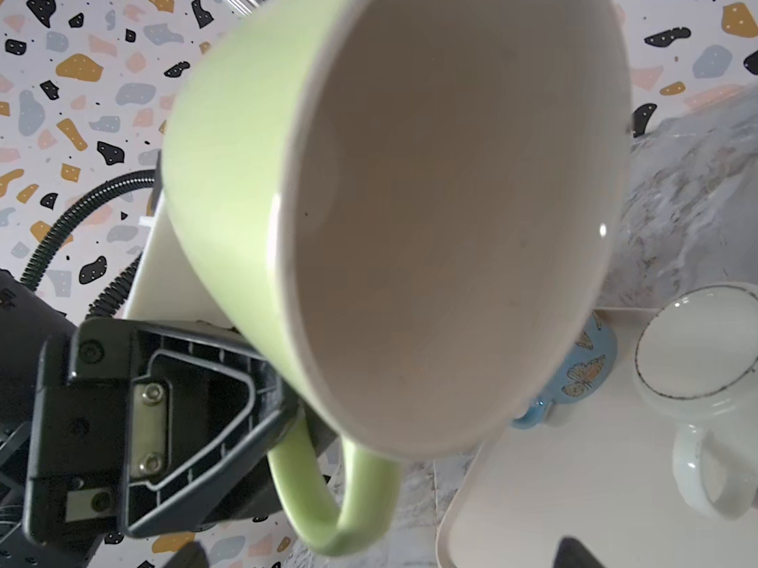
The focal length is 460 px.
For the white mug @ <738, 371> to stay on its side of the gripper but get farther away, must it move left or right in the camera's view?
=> right
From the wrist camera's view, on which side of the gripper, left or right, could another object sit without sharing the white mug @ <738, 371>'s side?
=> left
